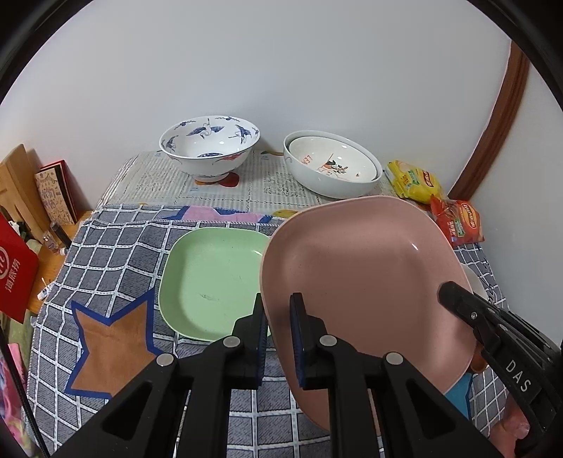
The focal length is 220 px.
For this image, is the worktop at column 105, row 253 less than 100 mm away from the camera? no
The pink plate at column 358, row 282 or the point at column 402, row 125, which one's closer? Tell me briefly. The nearer one is the pink plate at column 358, row 282.
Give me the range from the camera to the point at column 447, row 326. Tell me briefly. Roughly 113 mm.
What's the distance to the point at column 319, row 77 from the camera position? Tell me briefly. Looks like 339 mm.
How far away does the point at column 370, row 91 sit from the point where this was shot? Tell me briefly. 355 mm.
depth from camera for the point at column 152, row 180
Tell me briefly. 353 mm or so.
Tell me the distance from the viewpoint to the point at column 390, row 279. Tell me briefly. The depth is 143 mm.
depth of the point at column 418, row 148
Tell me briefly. Roughly 460 mm.
